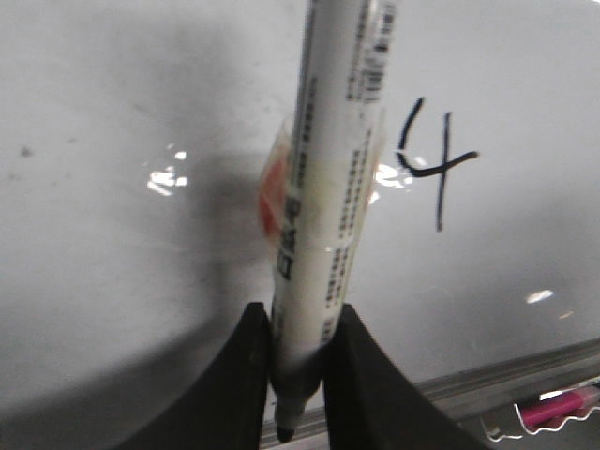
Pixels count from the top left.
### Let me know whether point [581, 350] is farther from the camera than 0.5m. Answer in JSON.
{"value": false}

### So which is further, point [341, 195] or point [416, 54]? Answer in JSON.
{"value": "point [416, 54]"}

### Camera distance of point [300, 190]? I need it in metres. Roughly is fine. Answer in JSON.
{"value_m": 0.09}

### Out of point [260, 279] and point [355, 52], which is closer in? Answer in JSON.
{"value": "point [355, 52]"}

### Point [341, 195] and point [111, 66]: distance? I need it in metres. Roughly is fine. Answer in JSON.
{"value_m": 0.06}

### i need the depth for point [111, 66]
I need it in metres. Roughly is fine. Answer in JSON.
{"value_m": 0.11}

